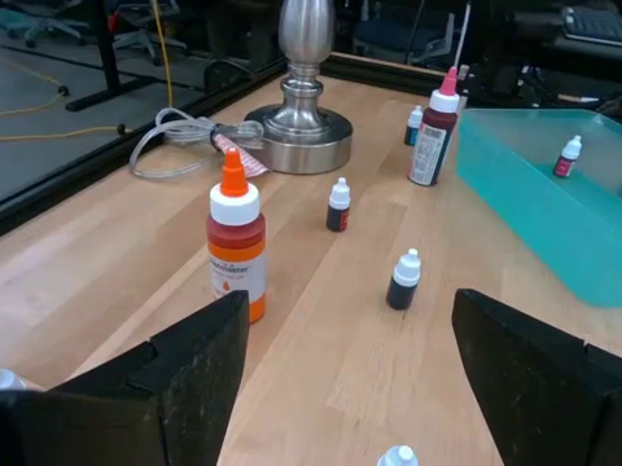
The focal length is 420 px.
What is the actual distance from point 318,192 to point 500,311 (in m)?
0.349

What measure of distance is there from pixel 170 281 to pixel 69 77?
3.688m

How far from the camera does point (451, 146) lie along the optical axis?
545mm

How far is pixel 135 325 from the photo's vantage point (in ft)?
0.908

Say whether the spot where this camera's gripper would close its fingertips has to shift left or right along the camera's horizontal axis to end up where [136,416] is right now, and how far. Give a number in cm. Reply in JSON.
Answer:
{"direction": "left", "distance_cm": 3.3}

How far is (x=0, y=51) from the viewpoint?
3.622 metres

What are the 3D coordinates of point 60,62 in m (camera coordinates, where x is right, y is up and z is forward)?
(-2.095, 1.424, 3.522)

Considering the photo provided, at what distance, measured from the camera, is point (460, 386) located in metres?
0.257

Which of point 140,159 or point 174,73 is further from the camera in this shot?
point 174,73

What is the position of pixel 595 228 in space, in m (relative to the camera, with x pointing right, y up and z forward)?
(0.212, 0.003, 0.306)

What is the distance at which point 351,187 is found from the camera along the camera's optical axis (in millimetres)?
444

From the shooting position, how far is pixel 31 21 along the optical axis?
362.2 cm

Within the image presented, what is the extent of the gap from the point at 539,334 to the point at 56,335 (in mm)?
282

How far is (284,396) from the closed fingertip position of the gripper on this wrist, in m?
0.157

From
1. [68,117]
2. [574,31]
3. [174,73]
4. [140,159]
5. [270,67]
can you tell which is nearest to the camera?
[140,159]

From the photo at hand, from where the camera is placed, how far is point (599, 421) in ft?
0.191

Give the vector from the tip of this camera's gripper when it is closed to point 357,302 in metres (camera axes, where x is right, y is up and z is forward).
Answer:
(0.022, -0.031, 0.201)

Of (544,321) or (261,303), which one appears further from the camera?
(544,321)

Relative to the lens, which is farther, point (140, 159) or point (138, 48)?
point (138, 48)

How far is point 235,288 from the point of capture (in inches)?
10.15

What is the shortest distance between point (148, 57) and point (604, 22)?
3497 millimetres

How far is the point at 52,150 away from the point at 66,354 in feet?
8.096

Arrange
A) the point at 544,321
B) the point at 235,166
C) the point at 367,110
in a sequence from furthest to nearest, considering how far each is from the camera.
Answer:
the point at 367,110 > the point at 544,321 > the point at 235,166

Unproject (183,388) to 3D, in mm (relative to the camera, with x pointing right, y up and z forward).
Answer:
(-20, -24, 65)

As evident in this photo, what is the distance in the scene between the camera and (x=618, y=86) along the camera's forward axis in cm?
84.9

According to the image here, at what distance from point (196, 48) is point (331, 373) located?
3.913m

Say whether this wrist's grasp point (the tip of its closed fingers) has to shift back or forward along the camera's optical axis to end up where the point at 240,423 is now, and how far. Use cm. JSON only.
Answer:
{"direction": "forward", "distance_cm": 11.9}
